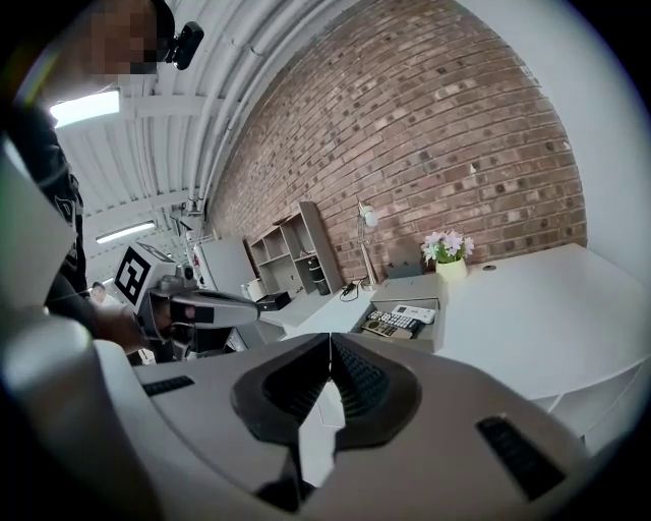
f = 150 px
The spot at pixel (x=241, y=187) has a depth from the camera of one hundred fifty-five centimetres.
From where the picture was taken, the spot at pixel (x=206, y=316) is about fifteen centimetres away.
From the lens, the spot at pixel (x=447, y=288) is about forty-nine centimetres away.
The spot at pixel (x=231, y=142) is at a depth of one hundred forty-two centimetres.
